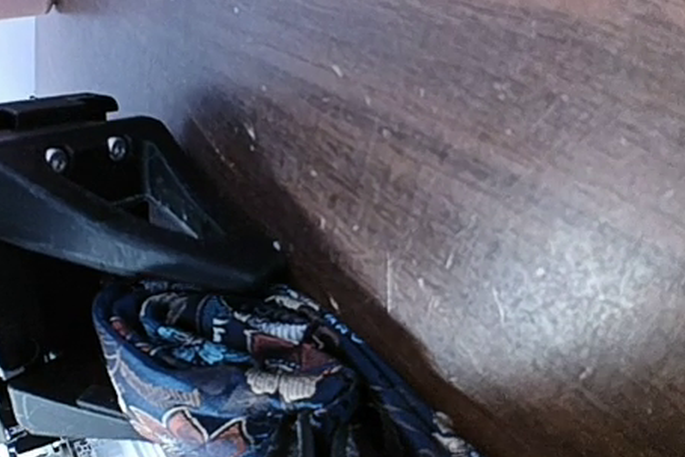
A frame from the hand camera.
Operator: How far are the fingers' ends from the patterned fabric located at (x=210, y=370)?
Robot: 2.7 cm
